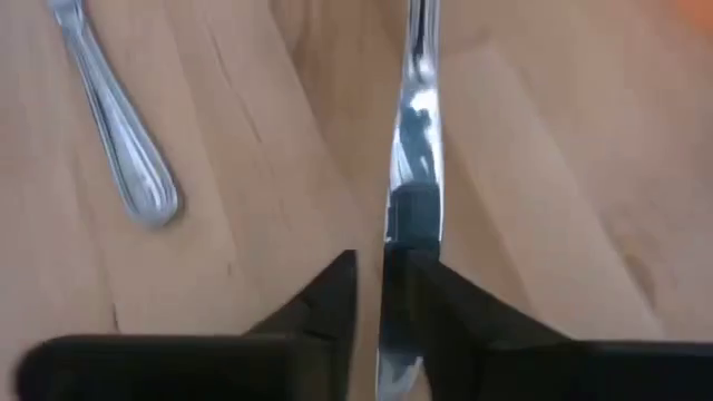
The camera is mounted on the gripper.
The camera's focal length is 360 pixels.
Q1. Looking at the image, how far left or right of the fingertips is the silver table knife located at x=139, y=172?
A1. Left by 9.4 centimetres.

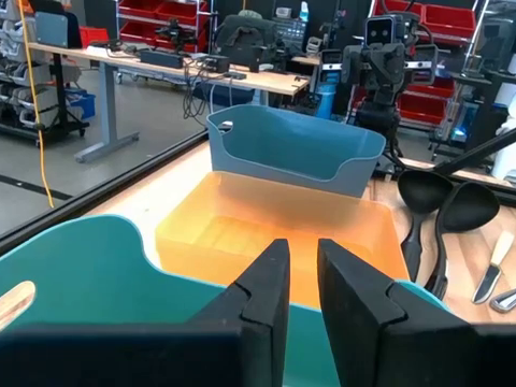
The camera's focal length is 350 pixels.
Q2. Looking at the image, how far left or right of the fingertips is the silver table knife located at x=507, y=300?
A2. Right by 27.9 centimetres.

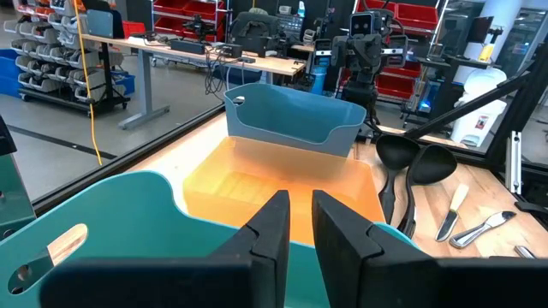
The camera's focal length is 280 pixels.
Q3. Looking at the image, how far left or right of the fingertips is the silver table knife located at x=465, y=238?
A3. Right by 28.2 centimetres.

